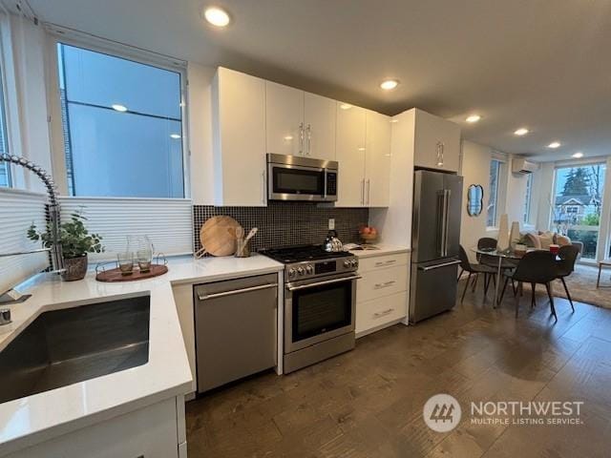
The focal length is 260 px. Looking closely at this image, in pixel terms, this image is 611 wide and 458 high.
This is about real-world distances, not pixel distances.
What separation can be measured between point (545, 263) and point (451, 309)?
1.16 m

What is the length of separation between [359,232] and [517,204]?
5.05 m

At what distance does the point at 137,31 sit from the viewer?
1771 millimetres

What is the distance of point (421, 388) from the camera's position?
1.96 metres

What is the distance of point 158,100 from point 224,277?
1.63 metres

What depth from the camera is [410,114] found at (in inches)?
108

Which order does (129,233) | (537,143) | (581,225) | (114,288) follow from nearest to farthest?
(114,288)
(129,233)
(537,143)
(581,225)

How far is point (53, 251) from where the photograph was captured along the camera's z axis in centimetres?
153

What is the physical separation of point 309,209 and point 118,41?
2.04 meters

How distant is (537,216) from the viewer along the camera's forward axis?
6.62 m

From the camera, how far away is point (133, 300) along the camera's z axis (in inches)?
55.2

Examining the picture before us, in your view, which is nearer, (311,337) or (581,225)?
(311,337)

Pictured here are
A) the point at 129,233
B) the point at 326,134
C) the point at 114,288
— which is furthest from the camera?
the point at 326,134

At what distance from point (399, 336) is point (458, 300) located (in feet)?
5.37

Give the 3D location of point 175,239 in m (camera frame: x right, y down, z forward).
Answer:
(-1.12, 0.09, 2.25)

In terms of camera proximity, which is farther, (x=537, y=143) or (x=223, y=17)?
(x=537, y=143)

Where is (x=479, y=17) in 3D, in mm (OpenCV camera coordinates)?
(1039, -1261, 1561)

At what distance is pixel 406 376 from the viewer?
2096 millimetres

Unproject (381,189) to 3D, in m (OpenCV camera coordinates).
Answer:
(0.86, -0.45, 2.95)

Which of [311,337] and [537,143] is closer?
[311,337]

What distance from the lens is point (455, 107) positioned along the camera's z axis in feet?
9.84

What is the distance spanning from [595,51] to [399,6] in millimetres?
1590

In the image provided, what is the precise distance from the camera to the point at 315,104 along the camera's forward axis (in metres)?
2.38
